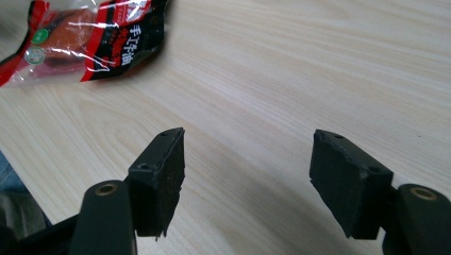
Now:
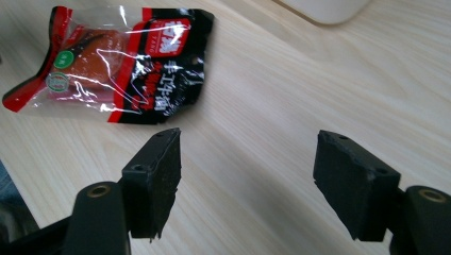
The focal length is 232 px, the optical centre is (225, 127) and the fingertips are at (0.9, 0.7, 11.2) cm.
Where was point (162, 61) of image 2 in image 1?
[128, 27]
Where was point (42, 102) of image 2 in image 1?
[22, 76]
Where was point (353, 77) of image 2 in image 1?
[299, 10]
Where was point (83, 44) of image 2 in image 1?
[56, 22]
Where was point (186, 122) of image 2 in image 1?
[150, 72]
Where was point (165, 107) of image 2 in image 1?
[130, 61]
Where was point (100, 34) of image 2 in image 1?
[71, 13]
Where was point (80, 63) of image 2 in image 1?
[54, 37]
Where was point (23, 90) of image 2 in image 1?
[5, 68]
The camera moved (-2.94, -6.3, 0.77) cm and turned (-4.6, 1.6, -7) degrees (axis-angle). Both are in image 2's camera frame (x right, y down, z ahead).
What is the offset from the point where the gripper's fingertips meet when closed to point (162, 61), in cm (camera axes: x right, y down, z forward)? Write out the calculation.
Same point in image 1: (128, 27)
Lens distortion: small
With the camera's turn undone = (128, 27) rotated by (4.6, -1.6, 7) degrees = (131, -10)
Parallax in y = -10 - 61 = -71 px
Pixels from centre = -10 - 127 = -137 px
Depth = (focal length * move down - pixels from centre * move ahead) / parallax = (232 * (-6.3) - (-137) * 0.77) / (-71) = (-1461.6 - (-105.49)) / (-71) = -1356.11 / (-71) = 19.1 cm
Right of the camera = (x - centre x) * depth / focal length = (162 - 225) * 19.1 / 232 = -5.2 cm
Down from the camera = (y - centre y) * depth / focal length = (61 - 127) * 19.1 / 232 = -5.4 cm
Offset = (right, down, depth) - fingertips = (-5.2, -5.4, 19.1) - (0.9, 0.7, 11.2) = (-6.1, -6.1, 7.9) cm
Would closing now pinch that exact spot? no
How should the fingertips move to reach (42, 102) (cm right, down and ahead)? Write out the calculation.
Same point in image 1: (22, 76)
Lens distortion: small
With the camera's turn undone = (22, 76) rotated by (4.6, -1.6, 7) degrees = (14, 28)
Parallax in y = 28 - 102 = -74 px
Pixels from centre = 28 - 127 = -99 px
Depth = (focal length * move down - pixels from centre * move ahead) / parallax = (232 * (-6.3) - (-99) * 0.77) / (-74) = (-1461.6 - (-76.23)) / (-74) = -1385.37 / (-74) = 18.7 cm
Right of the camera ≈ -15.0 cm
Down from the camera ≈ -2.0 cm
Offset = (right, down, depth) - fingertips = (-15.0, -2.0, 18.7) - (0.9, 0.7, 11.2) = (-15.9, -2.7, 7.5) cm
Would closing now pinch that exact spot? no
